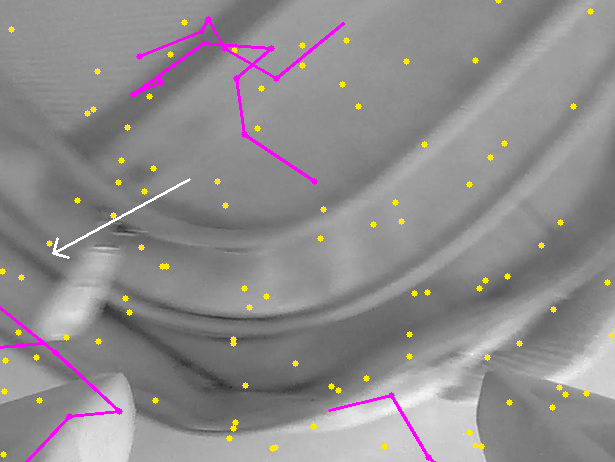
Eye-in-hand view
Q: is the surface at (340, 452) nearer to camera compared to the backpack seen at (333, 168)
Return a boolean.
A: false
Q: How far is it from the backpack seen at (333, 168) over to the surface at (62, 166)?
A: 7.7 centimeters
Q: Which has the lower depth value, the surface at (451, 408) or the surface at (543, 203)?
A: the surface at (543, 203)
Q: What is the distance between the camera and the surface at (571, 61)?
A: 17.7 centimeters
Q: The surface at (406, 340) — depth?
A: 15.5 centimeters
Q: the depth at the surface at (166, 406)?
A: 15.1 centimeters
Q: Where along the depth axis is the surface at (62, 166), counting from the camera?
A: 13.0 centimeters
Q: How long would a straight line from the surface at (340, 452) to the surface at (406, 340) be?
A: 8.5 centimeters
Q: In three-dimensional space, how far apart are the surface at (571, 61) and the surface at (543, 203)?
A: 5.3 centimeters
